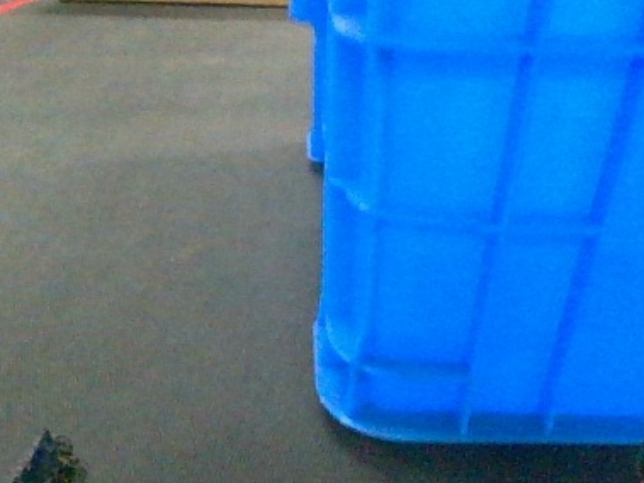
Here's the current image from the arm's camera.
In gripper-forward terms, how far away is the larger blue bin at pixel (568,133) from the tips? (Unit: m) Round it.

0.11

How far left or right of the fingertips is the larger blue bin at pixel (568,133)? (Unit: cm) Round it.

right: 7

